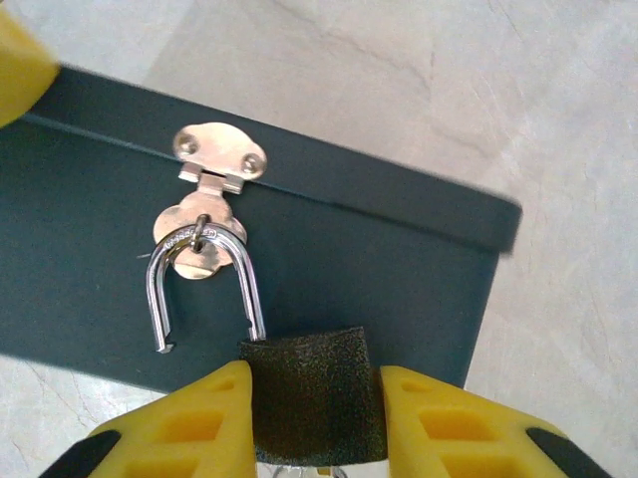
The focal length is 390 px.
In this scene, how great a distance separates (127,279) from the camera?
100 millimetres

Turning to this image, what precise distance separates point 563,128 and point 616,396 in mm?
175

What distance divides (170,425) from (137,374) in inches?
1.53

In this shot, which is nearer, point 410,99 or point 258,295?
point 258,295

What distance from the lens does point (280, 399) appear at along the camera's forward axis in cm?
8.4

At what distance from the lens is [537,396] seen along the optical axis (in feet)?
0.80

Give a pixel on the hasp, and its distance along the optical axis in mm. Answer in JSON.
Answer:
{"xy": [214, 164], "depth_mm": 96}

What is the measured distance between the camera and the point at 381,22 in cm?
23.5

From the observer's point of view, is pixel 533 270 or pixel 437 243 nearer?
pixel 437 243

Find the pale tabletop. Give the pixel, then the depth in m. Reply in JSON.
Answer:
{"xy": [419, 81], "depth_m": 0.237}

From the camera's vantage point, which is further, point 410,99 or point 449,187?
point 410,99

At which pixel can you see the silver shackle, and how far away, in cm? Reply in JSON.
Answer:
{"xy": [155, 300], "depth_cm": 9.5}

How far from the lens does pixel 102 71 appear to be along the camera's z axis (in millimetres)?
218

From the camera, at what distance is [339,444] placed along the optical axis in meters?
0.08

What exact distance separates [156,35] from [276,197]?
180 millimetres

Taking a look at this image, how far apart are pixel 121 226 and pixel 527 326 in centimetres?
23.9

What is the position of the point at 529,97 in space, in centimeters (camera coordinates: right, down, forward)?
(13.6, -9.0, 24.5)

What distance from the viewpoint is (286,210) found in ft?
0.33

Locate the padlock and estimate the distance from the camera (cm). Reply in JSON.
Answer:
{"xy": [304, 363], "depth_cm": 8.5}

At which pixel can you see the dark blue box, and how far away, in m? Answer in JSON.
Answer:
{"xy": [399, 259], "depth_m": 0.104}

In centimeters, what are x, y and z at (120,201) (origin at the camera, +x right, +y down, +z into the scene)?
(-4.9, -1.0, 9.9)

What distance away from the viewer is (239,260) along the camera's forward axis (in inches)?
3.79
